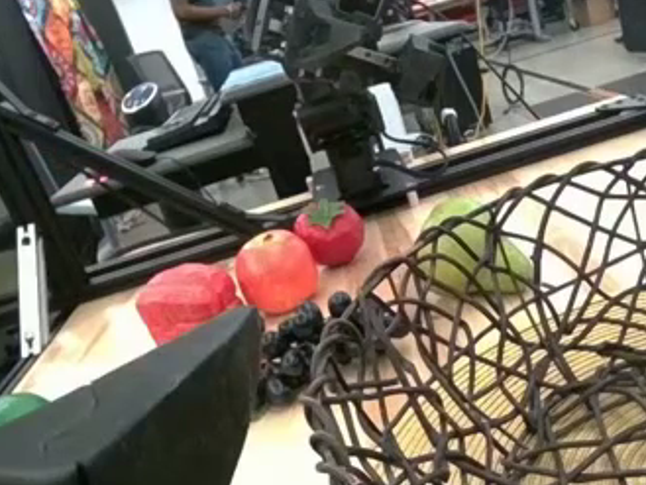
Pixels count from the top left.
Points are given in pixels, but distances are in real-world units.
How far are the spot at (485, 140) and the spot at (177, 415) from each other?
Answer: 84.2 centimetres
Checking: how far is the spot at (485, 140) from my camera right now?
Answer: 86.7 centimetres
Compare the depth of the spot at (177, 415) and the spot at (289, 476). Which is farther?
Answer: the spot at (289, 476)
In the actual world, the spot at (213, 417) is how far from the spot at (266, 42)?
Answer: 50.8 centimetres
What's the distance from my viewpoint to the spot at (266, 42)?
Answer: 55.5 centimetres
